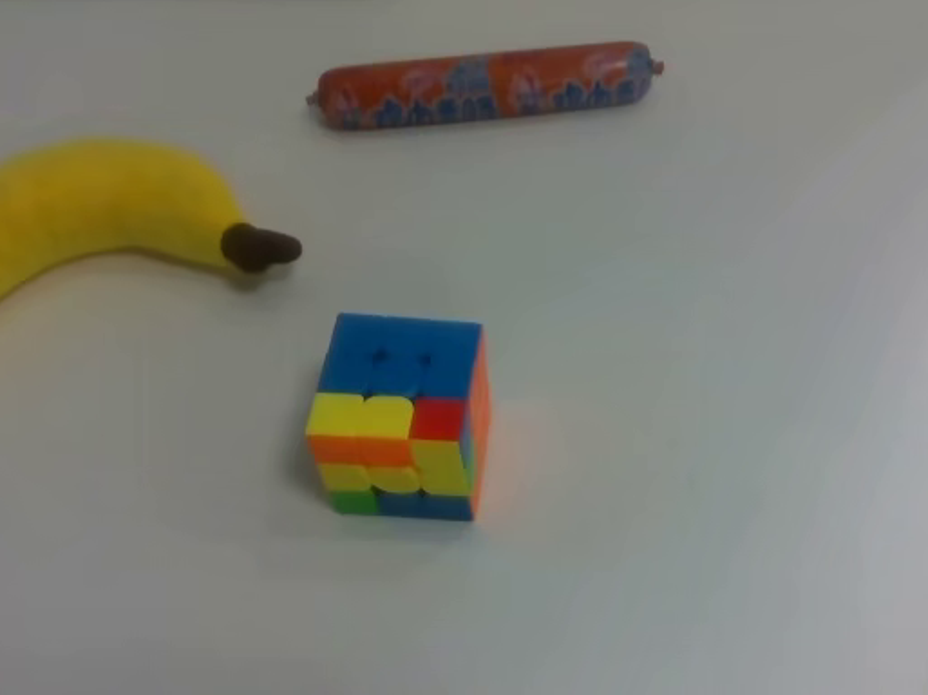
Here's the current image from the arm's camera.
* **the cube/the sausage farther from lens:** The sausage
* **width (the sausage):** 35 millimeters
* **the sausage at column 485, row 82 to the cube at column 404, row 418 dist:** 295 millimeters
